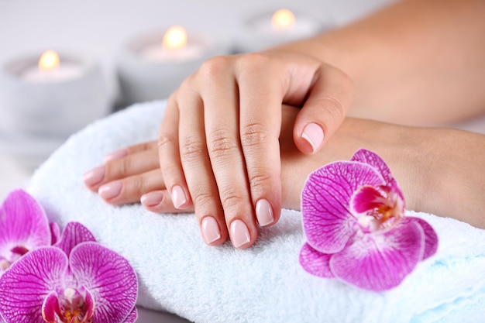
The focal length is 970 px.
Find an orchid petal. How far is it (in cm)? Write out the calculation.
Position in the image: (380, 258)
Opposite edges: (335, 276), (424, 240)
Apparent size = sqrt((424 - 335)^2 + (276 - 240)^2) = 96 px
Physical size ≈ 4.3 cm
Depth = focal length * physical size / apparent size = 970 * 4.3 / 96 = 43.4 cm
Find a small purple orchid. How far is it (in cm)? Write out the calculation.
Position in the image: (360, 225)
Opposite edges: (320, 169), (402, 279)
Apparent size = sqrt((402 - 320)^2 + (279 - 169)^2) = 137 px
Physical size ≈ 6.3 cm
Depth = focal length * physical size / apparent size = 970 * 6.3 / 137 = 44.6 cm
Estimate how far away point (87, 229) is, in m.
0.52
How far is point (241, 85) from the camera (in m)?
0.54
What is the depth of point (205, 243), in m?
0.50
